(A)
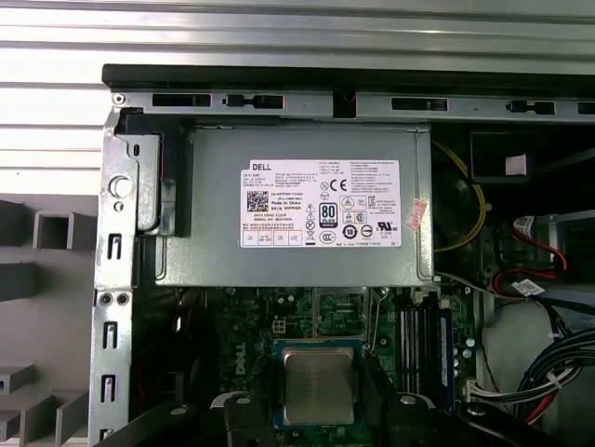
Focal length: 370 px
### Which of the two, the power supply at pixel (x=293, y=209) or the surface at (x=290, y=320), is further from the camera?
The surface at (x=290, y=320) is the farther one.

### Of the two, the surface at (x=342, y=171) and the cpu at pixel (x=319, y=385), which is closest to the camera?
The cpu at pixel (x=319, y=385) is nearer.

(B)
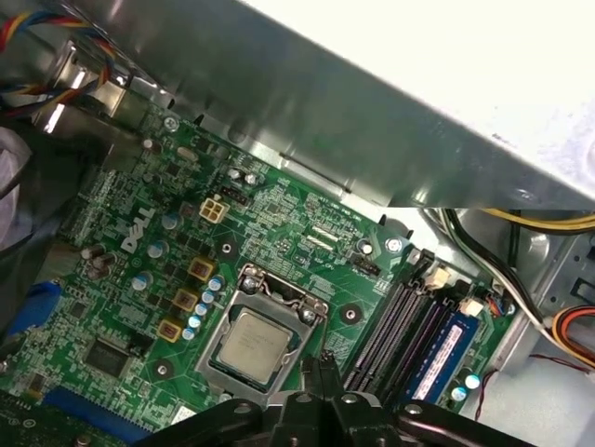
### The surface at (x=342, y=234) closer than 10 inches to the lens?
yep

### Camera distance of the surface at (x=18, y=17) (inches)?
Around 4.3 inches.

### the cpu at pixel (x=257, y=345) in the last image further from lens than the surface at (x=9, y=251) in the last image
yep

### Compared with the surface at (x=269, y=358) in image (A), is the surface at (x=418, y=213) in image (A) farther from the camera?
yep

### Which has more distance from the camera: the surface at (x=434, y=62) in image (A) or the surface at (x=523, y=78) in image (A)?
The more distant is the surface at (x=434, y=62) in image (A).

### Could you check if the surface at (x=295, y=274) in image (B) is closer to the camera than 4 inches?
nope

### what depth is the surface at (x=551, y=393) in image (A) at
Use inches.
The surface at (x=551, y=393) in image (A) sits about 10.2 inches away.

